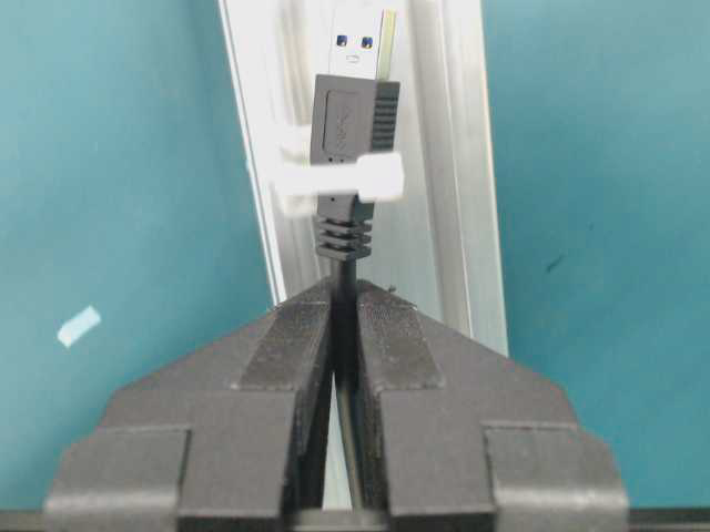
distance camera pixel x=74, y=366
[A] 7.8 inches [B] 5.2 inches [C] 3.5 inches
Answer:
A
How much extra distance from the camera does pixel x=579, y=369 have compared with pixel x=256, y=328?
[A] 4.9 inches [B] 9.0 inches [C] 2.7 inches [D] 16.5 inches
Answer:
A
How far is pixel x=476, y=167 from me, looking through this camera?
[A] 7.3 inches [B] 15.2 inches
Answer:
A
depth of pixel x=152, y=263
[A] 7.7 inches [B] 14.0 inches
Answer:
A
Camera-to-pixel x=89, y=99 range?
[A] 12.8 inches [B] 4.0 inches [C] 2.2 inches [D] 7.2 inches
Answer:
D
